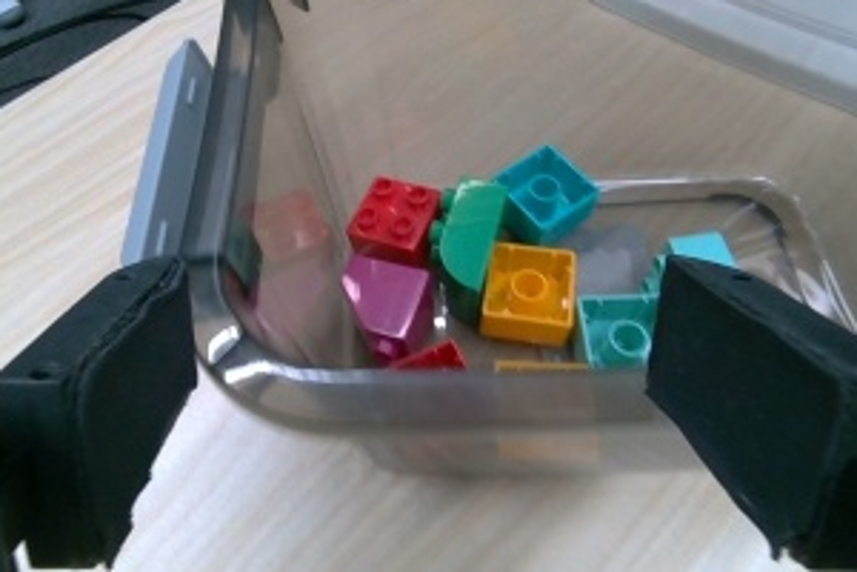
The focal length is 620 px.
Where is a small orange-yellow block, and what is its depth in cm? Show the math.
Position in the image: (529, 310)
Edges: (525, 342), (537, 246)
Span in pixels = sqrt((537 - 525)^2 + (342 - 246)^2) = 97 px
True span ≈ 3.7 cm
Depth = focal length * true span / span in pixels = 620 * 3.7 / 97 = 23.6 cm
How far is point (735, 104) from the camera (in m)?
0.304
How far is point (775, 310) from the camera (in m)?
0.077
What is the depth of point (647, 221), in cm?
27.1
